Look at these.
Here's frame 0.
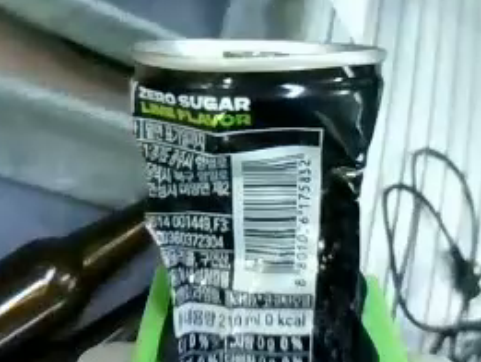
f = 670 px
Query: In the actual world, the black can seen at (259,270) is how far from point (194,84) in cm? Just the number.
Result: 3.7
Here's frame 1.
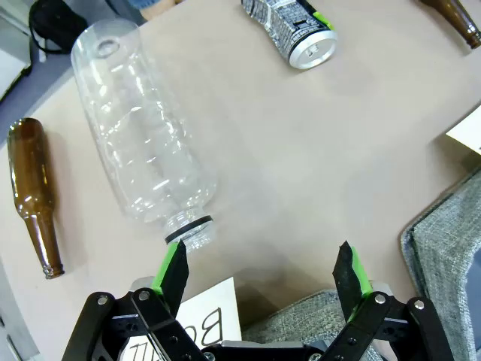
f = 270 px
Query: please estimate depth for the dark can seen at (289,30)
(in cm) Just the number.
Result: 20.6
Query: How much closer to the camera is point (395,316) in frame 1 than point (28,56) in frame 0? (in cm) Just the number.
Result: 36.4
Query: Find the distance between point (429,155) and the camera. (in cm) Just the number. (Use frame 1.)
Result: 22.0
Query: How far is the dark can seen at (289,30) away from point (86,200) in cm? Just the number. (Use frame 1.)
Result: 27.1
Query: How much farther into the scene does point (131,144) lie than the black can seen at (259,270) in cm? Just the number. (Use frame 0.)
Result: 26.0
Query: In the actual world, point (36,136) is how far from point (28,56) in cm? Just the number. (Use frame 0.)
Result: 8.0
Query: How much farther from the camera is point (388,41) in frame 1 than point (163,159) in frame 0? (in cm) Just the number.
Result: 11.4
